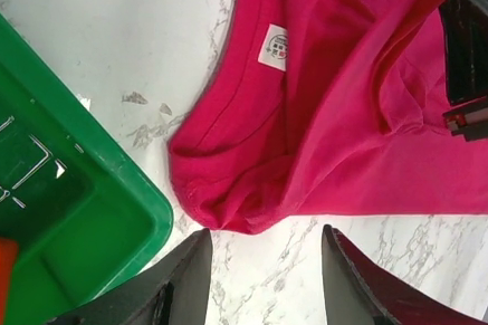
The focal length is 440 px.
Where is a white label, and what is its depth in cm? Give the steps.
Pixel: (274, 51)
Edges: (270, 66), (283, 28)
Apparent size = √((283 − 270)² + (66 − 28)²) = 40 px
Actual size ≈ 2.6 cm
Distance from the camera = focal length × actual size ÷ apparent size = 440 × 2.6 ÷ 40 = 28.6 cm
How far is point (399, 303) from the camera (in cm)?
8.6
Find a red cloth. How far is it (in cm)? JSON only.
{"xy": [341, 133], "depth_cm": 34.1}
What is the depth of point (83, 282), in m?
0.203
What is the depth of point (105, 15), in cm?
22.0
